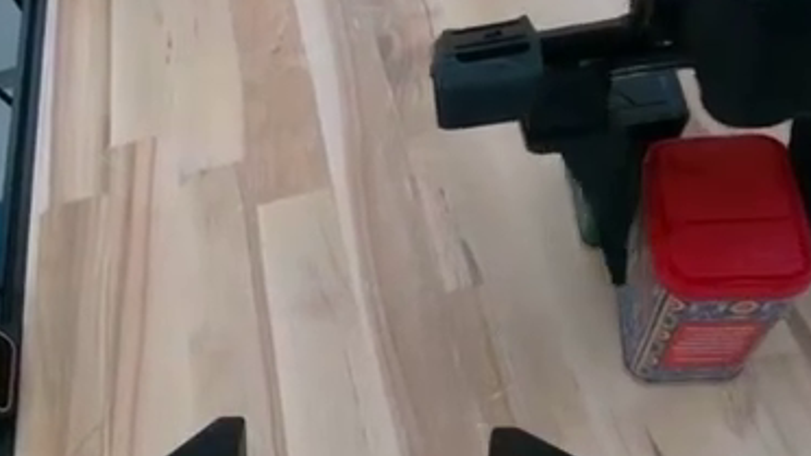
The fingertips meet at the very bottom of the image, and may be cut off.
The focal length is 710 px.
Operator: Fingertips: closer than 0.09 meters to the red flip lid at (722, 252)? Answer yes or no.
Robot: no
